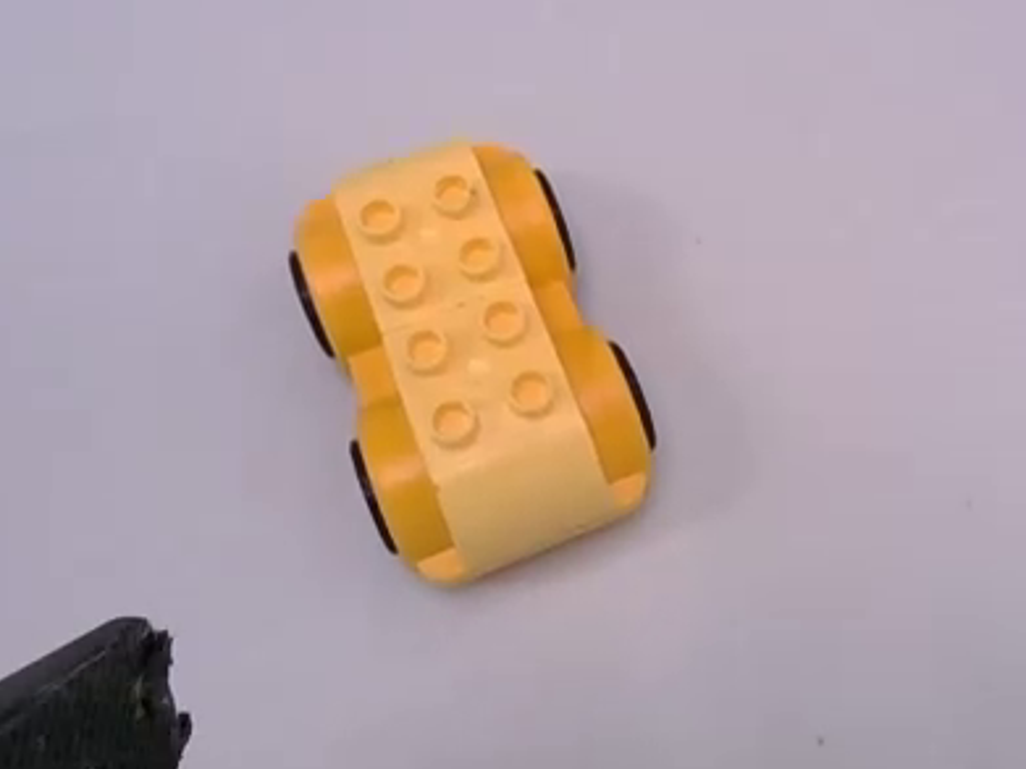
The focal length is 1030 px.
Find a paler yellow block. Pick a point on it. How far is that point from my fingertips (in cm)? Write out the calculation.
Where the fingertips would meet: at (672, 672), depth: about 9.5 cm
Paler yellow block: at (507, 434), depth: about 19.8 cm
Ahead = object depth - fingertip depth = 19.8 - 9.5 = 10.3 cm
Right of the fingertips: about -3.1 cm
Down from the fingertips: about -0.8 cm
Total distance = sqrt(ahead^2 + right^2 + down^2) = sqrt(10.3^2 + (-3.1)^2 + (-0.8)^2) = 10.8 cm
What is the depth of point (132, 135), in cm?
26.6
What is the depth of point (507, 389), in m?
0.20
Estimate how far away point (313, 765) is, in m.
0.21
